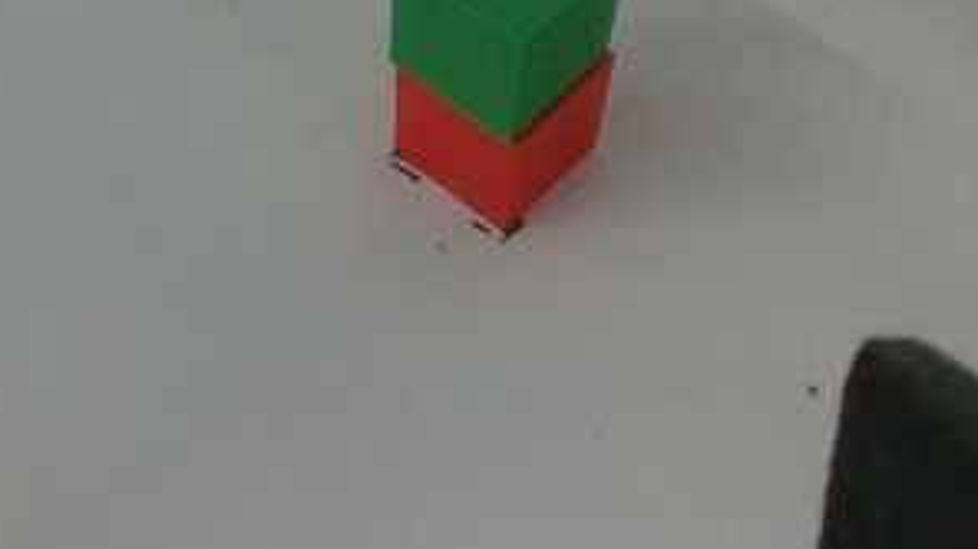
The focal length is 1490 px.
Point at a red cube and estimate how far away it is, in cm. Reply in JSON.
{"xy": [497, 173], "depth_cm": 47.2}
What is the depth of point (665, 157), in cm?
51.1
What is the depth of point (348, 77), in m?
0.535
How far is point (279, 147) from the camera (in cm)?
51.6
